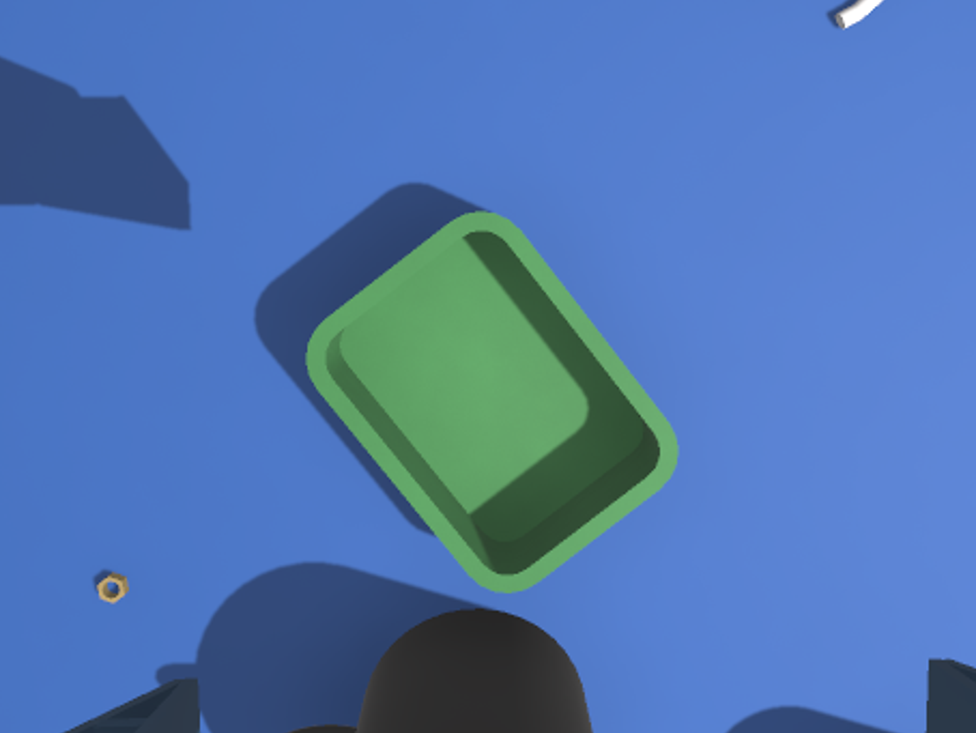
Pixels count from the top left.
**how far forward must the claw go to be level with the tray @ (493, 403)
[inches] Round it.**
Roughly 10 in.

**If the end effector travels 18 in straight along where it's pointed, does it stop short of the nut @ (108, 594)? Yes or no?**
no

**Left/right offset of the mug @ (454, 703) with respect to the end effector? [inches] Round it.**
It's 1 in left.

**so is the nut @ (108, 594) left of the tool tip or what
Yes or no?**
yes

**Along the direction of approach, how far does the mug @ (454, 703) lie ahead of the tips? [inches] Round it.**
Around 7 in forward.

